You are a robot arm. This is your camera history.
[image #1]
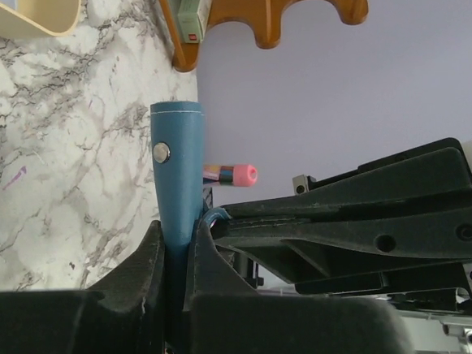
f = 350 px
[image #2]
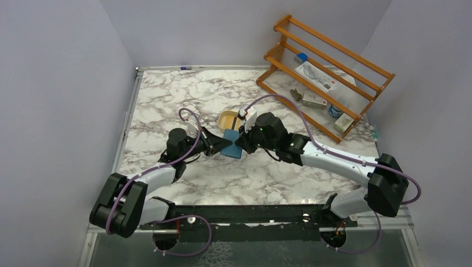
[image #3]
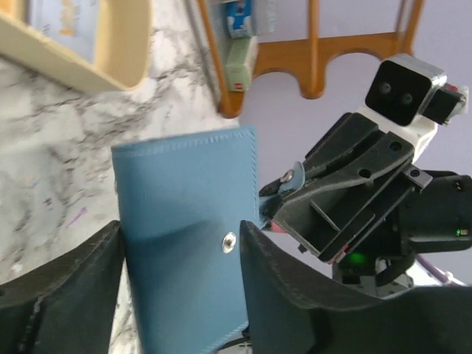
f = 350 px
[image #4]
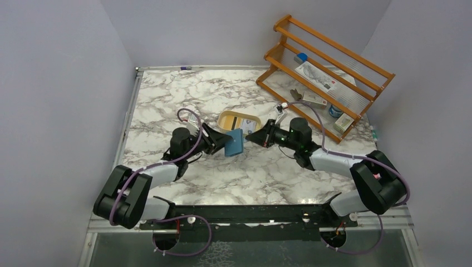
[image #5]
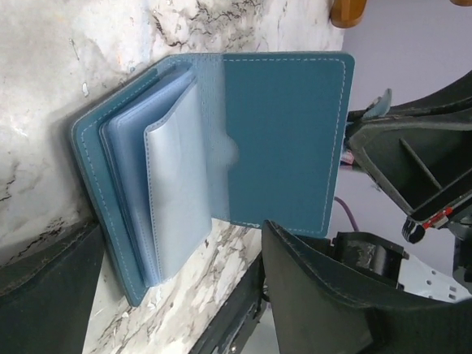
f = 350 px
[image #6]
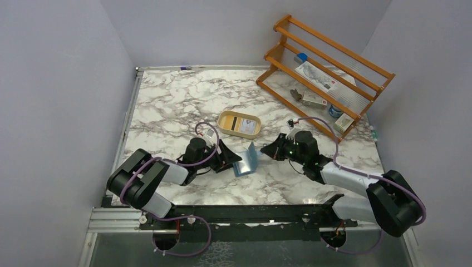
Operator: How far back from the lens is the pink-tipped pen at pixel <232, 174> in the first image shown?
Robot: 26.0 inches
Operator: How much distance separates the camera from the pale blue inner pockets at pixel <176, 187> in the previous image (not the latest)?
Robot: 6.0 inches
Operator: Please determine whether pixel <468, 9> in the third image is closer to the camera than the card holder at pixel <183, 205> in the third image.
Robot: No
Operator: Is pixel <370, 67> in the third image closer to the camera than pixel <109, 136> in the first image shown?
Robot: No
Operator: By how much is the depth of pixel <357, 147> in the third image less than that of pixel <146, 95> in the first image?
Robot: 8.5 inches
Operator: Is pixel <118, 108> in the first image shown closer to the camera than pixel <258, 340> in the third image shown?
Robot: No
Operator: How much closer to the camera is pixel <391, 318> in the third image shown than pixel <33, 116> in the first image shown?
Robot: 8.2 inches
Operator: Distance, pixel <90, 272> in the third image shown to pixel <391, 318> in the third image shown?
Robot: 3.1 inches
